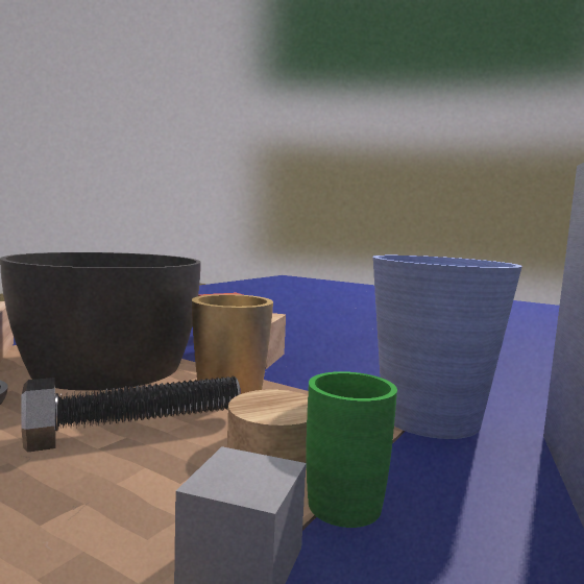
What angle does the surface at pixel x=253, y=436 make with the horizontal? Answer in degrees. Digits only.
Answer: 90
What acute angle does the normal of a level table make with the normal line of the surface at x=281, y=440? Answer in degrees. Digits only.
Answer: 90
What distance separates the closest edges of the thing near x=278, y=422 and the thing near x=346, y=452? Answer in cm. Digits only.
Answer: 2.0
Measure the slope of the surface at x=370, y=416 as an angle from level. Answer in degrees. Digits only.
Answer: 90
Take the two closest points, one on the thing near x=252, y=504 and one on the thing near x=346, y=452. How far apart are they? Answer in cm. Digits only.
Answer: 1.7
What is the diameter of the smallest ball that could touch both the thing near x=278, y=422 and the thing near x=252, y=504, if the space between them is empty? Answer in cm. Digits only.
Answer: 5.0
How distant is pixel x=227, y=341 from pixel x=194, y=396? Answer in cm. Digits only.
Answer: 5.0
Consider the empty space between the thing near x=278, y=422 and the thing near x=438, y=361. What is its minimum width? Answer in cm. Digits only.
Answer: 4.9
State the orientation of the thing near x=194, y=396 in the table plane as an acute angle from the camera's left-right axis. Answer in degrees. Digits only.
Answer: 25
